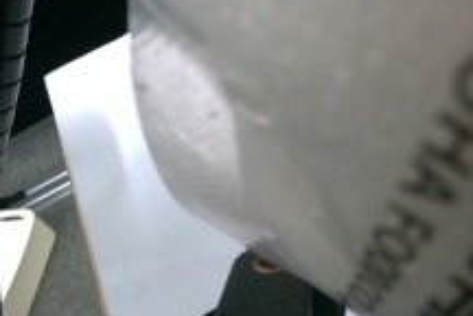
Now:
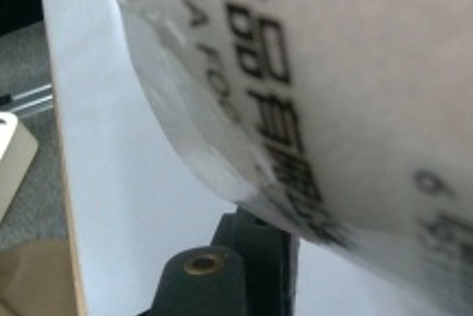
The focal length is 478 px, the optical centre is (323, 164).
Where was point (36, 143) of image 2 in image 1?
[53, 233]
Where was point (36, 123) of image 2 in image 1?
[50, 214]
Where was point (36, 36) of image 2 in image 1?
[41, 130]
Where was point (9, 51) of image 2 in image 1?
[18, 148]
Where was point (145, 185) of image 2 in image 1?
[169, 310]
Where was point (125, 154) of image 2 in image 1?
[151, 286]
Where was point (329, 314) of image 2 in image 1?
out of view
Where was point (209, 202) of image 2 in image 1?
out of view
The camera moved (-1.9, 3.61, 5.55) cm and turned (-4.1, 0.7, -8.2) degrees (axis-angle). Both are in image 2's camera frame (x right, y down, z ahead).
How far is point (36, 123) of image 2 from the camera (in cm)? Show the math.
Match in image 1: (50, 214)
Lens distortion: small
Corrected for the turn = (50, 214) rotated by (4.1, -0.7, 8.2) degrees = (41, 140)
Parallax in y = 140 - 123 = 17 px
Pixels from centre = 140 - 164 = -24 px
Depth = (focal length * move down - pixels from centre * move ahead) / parallax = (478 * 3.61 - (-24) * 5.55) / 17 = (1725.58 - (-133.2)) / 17 = 1858.78 / 17 = 109.3 cm
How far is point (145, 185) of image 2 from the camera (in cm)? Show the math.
Match in image 1: (169, 310)
Lens distortion: small
Corrected for the turn = (169, 310) rotated by (4.1, -0.7, 8.2) degrees = (149, 251)
Parallax in y = 251 - 185 = 66 px
Pixels from centre = 251 - 164 = 87 px
Depth = (focal length * move down - pixels from centre * move ahead) / parallax = (478 * 3.61 - 87 * 5.55) / 66 = (1725.58 - 482.85) / 66 = 1242.73 / 66 = 18.8 cm
